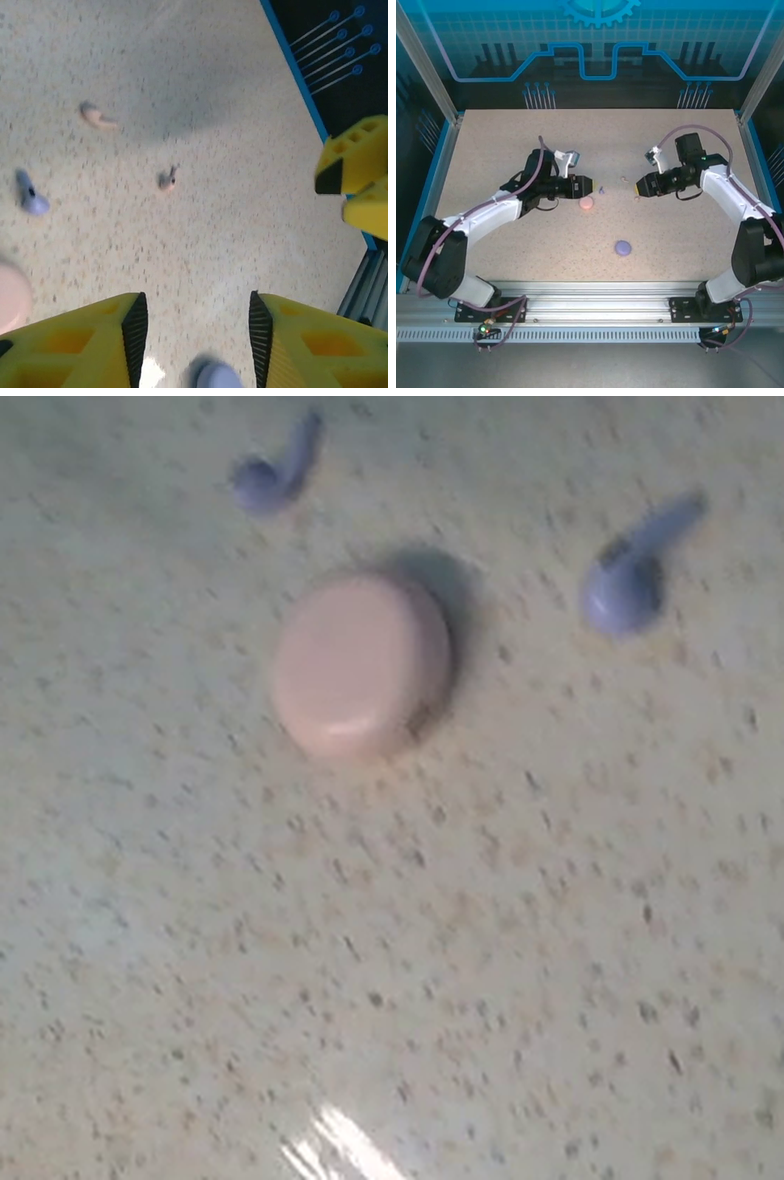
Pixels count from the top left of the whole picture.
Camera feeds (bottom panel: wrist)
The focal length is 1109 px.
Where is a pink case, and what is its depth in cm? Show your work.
Location: (359, 665)
Opposite edges: (333, 760), (393, 581)
Apparent size = sqrt((393 - 333)^2 + (760 - 581)^2) = 189 px
True size ≈ 4.6 cm
Depth = focal length * true size / apparent size = 1109 * 4.6 / 189 = 27.0 cm
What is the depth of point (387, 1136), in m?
0.27
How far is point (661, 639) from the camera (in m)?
0.24
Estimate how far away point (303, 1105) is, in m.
0.29
